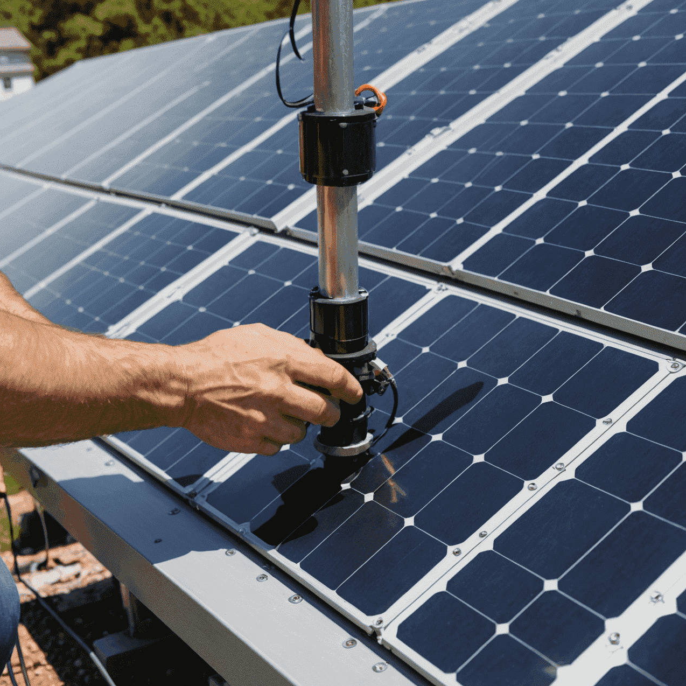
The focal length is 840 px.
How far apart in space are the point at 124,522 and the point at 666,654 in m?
2.10

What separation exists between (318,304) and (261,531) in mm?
846

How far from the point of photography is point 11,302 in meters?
3.43

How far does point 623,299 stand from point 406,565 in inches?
50.5

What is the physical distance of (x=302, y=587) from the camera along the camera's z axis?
2.78m

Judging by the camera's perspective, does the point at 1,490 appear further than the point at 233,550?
Yes

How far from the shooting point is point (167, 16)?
41106 mm

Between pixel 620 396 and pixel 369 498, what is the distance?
905 mm

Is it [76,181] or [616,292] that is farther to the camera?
[76,181]

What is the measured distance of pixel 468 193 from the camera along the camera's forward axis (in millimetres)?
4164

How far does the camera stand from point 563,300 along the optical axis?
10.6 ft

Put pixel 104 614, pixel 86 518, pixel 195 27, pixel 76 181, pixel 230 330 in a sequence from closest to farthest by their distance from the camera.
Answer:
pixel 230 330, pixel 86 518, pixel 104 614, pixel 76 181, pixel 195 27

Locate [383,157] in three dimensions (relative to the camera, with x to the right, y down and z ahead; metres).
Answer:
(0.23, -1.06, 4.82)

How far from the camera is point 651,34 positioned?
467cm

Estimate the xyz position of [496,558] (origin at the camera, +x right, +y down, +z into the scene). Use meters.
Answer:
(0.46, 0.64, 2.50)

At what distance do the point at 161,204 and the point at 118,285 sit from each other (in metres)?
1.03

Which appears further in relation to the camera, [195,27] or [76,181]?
[195,27]

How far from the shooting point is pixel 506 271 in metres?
3.53

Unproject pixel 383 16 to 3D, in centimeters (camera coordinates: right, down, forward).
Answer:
(36, -293, 762)

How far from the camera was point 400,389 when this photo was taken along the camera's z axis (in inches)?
129

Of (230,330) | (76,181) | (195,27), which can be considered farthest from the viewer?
(195,27)

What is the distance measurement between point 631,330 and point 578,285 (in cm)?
35

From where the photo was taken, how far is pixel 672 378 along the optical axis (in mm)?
2767
